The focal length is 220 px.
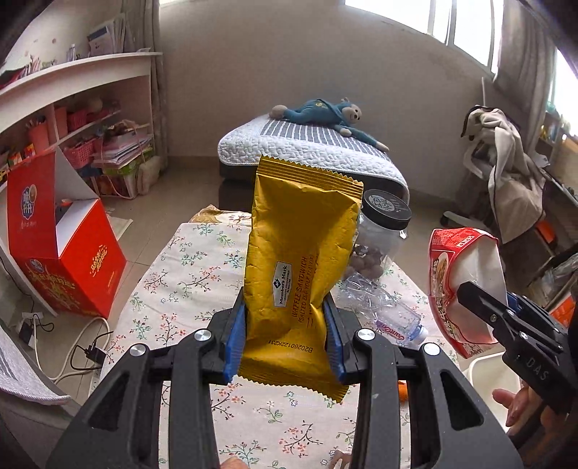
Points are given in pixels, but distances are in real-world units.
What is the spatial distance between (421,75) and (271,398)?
4.578 feet

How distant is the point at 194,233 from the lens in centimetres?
44.7

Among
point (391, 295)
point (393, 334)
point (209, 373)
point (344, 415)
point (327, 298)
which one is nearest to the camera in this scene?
point (209, 373)

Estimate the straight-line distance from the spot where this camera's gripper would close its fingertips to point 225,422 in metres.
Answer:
0.227

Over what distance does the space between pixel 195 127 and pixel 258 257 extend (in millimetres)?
1235

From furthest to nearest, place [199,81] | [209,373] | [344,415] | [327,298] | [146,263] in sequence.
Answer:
[199,81], [146,263], [344,415], [327,298], [209,373]

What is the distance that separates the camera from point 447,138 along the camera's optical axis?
0.961 m

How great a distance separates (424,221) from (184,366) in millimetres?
1354

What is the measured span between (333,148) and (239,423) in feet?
2.184

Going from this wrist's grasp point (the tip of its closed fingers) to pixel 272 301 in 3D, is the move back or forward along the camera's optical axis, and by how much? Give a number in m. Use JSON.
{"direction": "back", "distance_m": 0.025}

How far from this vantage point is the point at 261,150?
581mm

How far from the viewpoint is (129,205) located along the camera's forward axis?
0.910 metres

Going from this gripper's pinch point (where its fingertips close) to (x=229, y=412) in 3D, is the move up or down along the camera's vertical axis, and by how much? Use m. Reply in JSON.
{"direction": "down", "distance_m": 0.190}

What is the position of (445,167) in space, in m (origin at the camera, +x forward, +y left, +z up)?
(1.084, -1.011, 0.453)

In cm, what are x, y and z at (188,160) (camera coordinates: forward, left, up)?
(117.5, 56.5, 46.2)

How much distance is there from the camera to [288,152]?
577 mm

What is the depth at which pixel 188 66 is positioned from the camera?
817 millimetres

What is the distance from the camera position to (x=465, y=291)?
12.0 cm

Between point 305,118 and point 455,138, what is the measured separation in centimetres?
98.2

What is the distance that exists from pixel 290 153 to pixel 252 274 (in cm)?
53.6

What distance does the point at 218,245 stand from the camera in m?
0.431

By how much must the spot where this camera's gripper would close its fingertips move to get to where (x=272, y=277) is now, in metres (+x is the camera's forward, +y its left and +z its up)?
(-0.023, 0.006, 0.016)

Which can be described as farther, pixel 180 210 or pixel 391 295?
pixel 180 210

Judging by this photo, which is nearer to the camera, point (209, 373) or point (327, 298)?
point (209, 373)

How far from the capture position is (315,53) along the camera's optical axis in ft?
2.564

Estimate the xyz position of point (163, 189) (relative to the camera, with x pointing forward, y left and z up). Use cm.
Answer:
(103.7, 64.3, 26.4)

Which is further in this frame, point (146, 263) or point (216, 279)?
point (146, 263)
